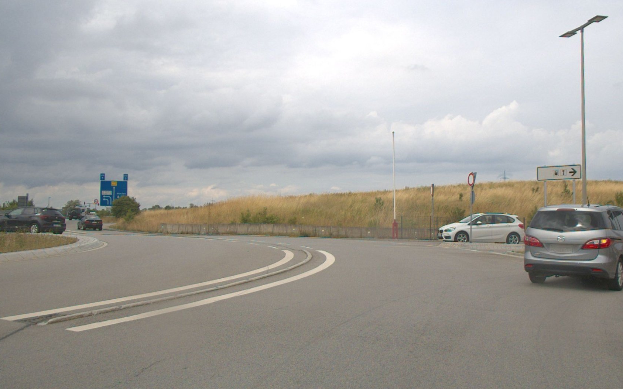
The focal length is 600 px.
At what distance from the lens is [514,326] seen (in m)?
7.55

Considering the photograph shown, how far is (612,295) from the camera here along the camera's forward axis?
10.6 m

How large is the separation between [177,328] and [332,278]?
18.5 ft

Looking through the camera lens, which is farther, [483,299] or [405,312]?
[483,299]

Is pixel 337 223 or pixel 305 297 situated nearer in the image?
pixel 305 297

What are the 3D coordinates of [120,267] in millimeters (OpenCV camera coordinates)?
(-4610, 1672, 14556)

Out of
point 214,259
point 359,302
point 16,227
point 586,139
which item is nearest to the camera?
point 359,302

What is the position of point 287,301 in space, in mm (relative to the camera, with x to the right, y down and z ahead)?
(-378, 1631, 9579)

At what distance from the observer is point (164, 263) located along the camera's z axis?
15672 millimetres

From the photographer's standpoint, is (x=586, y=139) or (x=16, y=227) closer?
(x=586, y=139)

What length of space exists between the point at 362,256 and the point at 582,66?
10.7 meters

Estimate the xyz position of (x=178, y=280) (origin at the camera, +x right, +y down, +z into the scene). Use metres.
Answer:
(-2.66, 1.64, 12.04)

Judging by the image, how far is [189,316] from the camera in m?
8.22

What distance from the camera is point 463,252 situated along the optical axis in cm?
2179

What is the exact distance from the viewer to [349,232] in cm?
3896

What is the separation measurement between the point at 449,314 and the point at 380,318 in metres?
1.08

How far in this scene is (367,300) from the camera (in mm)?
9671

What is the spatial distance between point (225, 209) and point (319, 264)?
35.9m

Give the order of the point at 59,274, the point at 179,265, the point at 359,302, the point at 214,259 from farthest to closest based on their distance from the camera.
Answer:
the point at 214,259
the point at 179,265
the point at 59,274
the point at 359,302

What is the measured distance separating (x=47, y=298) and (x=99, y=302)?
1143mm

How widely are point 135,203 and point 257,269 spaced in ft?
225

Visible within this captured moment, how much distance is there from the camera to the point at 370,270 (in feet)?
47.4

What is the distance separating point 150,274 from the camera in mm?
13054
